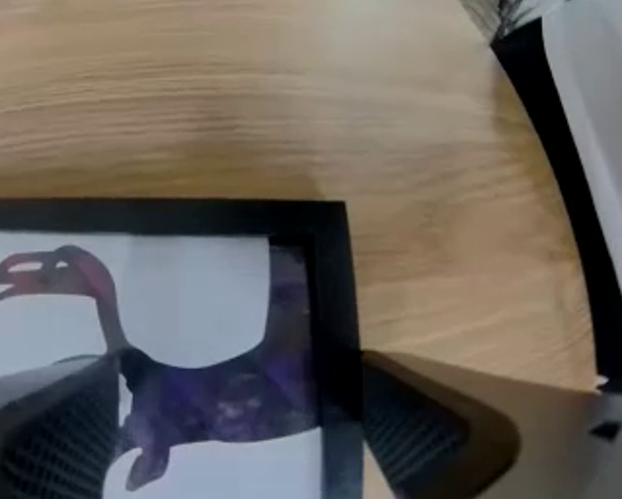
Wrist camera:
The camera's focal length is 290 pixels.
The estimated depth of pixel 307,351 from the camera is 0.102 m.
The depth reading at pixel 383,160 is 0.154 m.
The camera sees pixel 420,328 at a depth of 0.138 m.
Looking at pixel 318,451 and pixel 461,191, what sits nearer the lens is pixel 318,451.
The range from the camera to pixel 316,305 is 0.105 m.
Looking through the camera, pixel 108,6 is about 0.135 m away.
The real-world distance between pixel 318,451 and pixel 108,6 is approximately 0.288 m.
